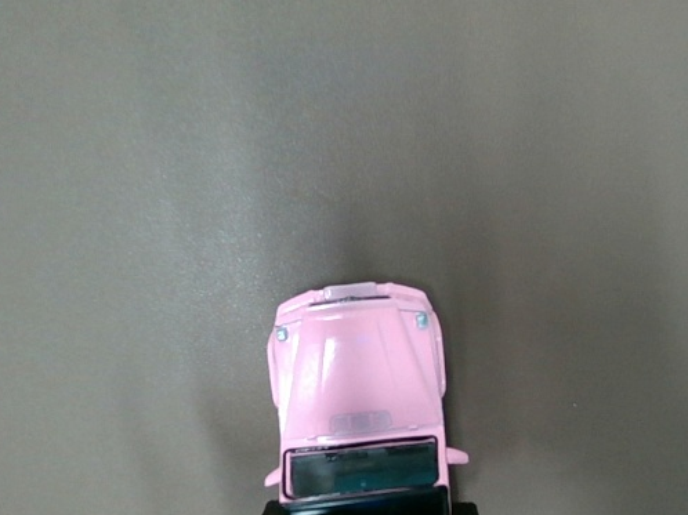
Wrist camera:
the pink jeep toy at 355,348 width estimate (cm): 5.0
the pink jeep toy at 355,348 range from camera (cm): 15.1
